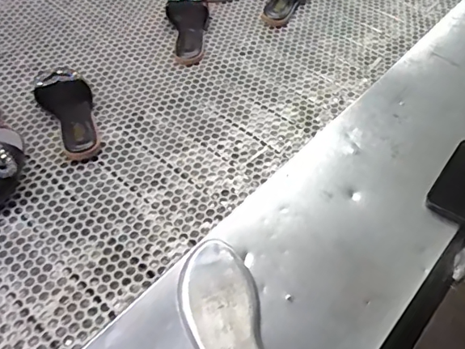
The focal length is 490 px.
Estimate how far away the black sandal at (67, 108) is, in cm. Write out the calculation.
Edges: (48, 72), (94, 155)
True size: about 16.1 cm
Size in the image = sqrt((94 - 48)^2 + (155 - 72)^2) = 95 px
Distance from the camera = focal length * true size / size in the image = 490 * 16.1 / 95 = 83.0 cm
